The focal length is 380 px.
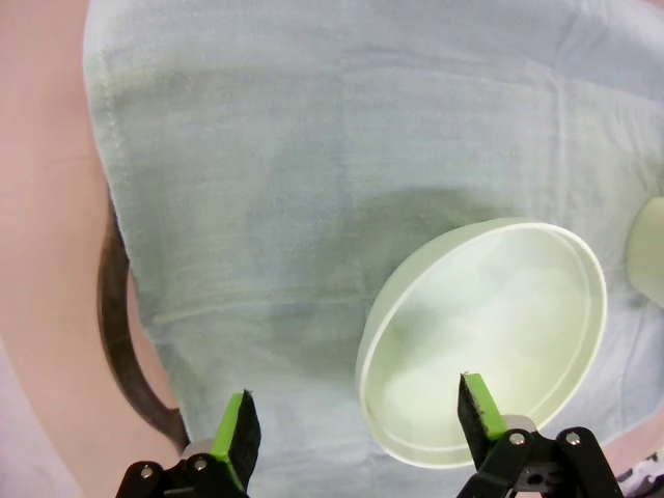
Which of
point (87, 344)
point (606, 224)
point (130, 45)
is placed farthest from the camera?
point (606, 224)

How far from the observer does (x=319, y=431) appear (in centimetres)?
20.6

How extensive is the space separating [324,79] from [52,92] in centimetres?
12.0

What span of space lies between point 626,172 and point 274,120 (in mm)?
240

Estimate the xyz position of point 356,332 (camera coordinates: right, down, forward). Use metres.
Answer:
(0.016, 0.039, 0.191)

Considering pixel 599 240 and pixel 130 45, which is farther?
pixel 599 240

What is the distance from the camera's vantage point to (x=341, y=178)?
16.3 centimetres

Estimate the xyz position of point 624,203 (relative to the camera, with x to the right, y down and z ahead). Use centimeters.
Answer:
(21.6, -3.8, 21.0)

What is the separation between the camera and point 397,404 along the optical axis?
0.575ft

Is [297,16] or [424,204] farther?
[424,204]

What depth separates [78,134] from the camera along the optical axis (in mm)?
130

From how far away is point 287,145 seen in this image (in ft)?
0.503

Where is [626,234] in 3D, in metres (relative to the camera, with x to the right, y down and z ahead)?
(0.227, -0.017, 0.220)

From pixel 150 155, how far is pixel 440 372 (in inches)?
6.84

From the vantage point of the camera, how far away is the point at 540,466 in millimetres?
78

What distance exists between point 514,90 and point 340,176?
0.341 feet

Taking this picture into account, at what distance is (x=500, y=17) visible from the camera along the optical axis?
0.498ft

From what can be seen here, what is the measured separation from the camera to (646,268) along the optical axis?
0.627ft

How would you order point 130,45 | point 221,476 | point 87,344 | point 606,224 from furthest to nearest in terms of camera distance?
point 606,224 > point 87,344 > point 130,45 > point 221,476

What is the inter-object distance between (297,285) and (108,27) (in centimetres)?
14.6

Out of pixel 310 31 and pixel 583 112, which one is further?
pixel 583 112

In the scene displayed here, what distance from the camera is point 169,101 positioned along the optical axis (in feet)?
0.445

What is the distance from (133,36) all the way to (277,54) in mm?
62
